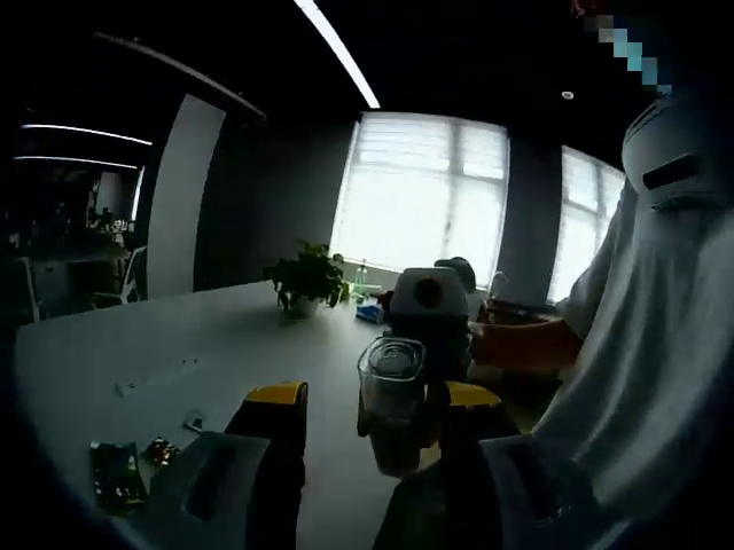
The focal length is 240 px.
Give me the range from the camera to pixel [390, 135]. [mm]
2418 millimeters or so.
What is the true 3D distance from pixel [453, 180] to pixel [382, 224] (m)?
I'd say 0.887 meters.
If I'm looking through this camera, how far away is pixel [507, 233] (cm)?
Somewhere near 210.5 centimeters.
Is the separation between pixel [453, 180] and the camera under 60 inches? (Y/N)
N
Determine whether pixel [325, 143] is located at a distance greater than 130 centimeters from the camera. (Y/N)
Y
